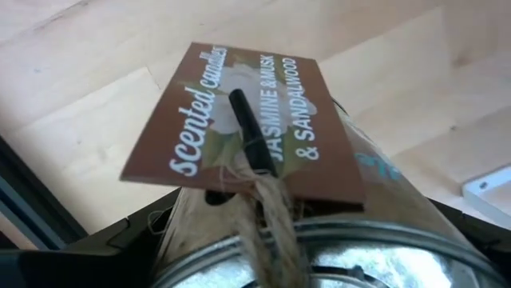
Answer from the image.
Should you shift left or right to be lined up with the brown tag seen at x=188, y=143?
I'm going with left.
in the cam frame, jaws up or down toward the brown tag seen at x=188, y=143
Up, in the image.
